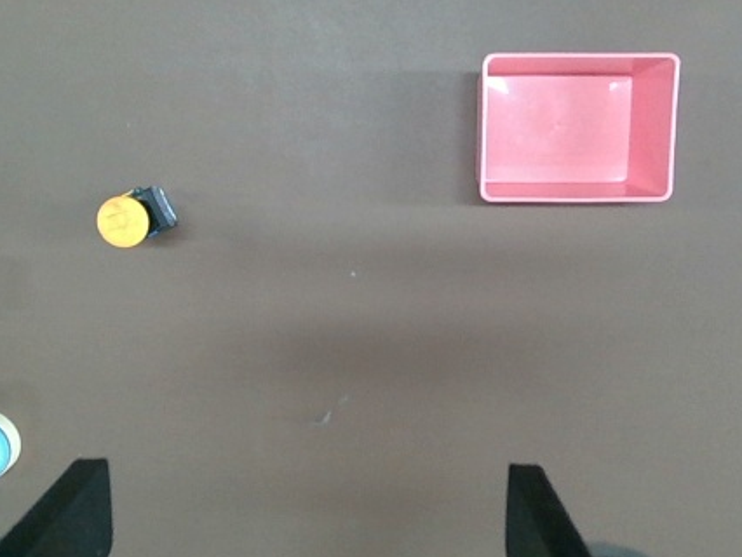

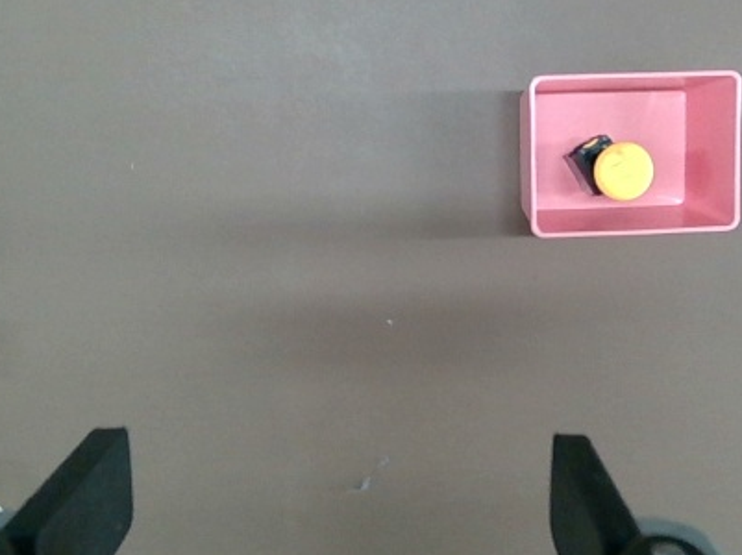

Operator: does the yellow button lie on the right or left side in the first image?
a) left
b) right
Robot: a)
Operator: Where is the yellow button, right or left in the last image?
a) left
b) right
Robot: b)
